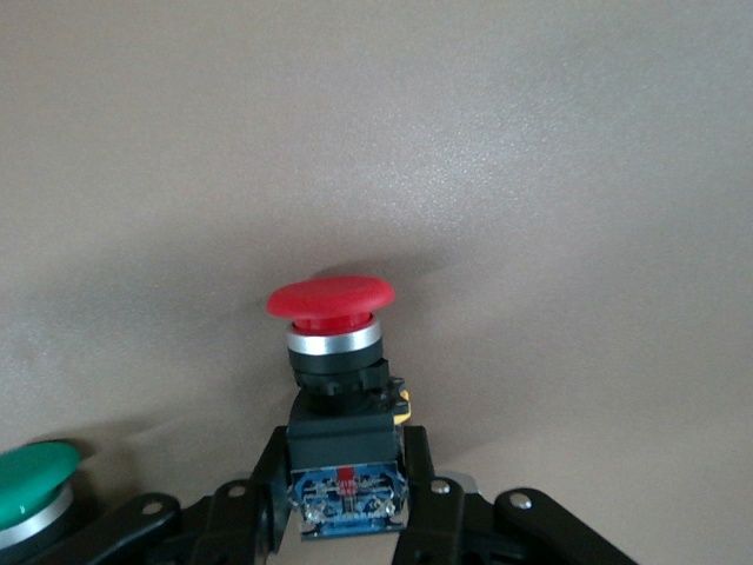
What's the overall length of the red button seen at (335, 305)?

40 millimeters

